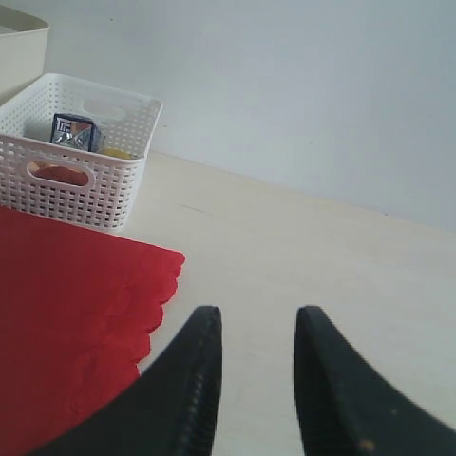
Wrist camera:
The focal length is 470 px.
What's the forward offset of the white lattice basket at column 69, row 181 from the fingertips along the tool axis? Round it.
33 centimeters.
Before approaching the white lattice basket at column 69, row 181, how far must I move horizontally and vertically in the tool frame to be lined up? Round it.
Left 18 centimeters, down 6 centimeters.
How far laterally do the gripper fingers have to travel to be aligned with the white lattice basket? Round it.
Left 18 centimeters.
